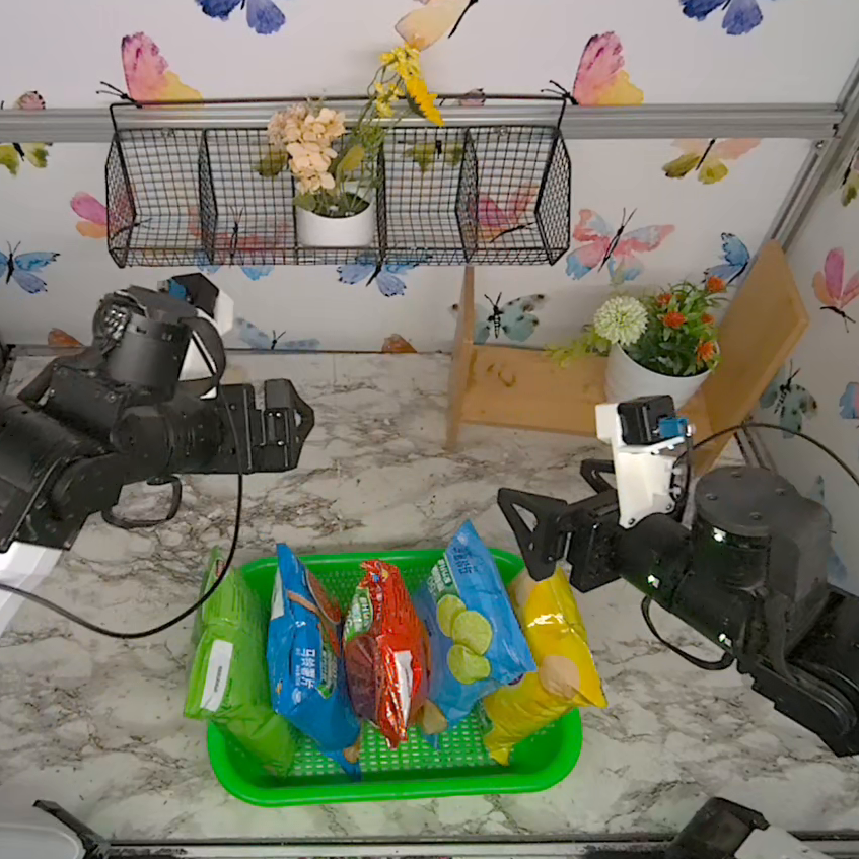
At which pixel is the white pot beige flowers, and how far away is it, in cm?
(335, 198), 91.4 cm
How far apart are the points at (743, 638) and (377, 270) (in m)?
0.775
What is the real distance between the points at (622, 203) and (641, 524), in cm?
66.3
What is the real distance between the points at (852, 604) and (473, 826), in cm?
48.2
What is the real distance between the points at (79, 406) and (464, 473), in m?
0.734
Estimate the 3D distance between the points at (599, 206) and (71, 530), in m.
0.906
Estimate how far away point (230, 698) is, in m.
0.699
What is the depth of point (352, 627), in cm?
74.8
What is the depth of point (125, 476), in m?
0.449
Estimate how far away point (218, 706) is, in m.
0.693
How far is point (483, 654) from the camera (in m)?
0.726
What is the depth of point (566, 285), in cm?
115.3
